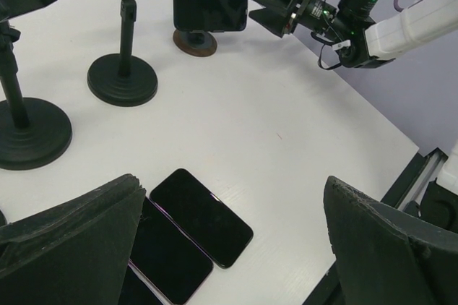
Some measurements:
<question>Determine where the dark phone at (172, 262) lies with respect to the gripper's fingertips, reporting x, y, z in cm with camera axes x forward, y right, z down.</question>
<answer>(23.5, -8.0, 12.8)</answer>
